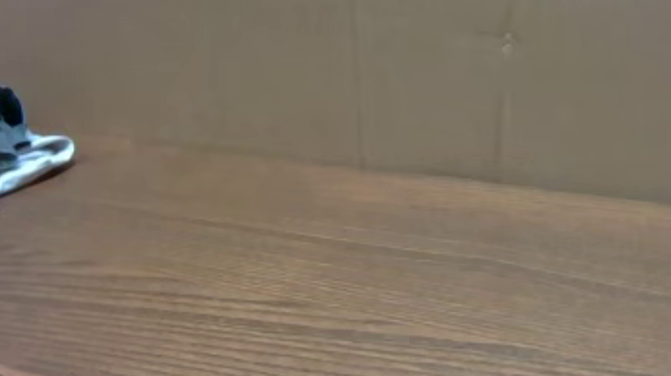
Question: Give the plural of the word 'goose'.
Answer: Geese

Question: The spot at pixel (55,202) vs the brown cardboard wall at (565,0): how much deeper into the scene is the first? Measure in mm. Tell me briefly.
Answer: 96 mm behind.

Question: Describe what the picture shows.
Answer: A mostly bare brown wood-grain surface in front of a plain brown backdrop, with a partly visible white, grey and black object at the left edge.

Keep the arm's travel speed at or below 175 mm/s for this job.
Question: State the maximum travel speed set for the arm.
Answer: 175 mm/s

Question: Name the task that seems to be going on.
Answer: Unclear; no task is evident

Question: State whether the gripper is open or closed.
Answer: It can't be told from this view, as no gripper jaws are clearly visible.

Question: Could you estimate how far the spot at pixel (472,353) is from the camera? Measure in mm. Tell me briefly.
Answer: Roughly 395 mm from the viewpoint.

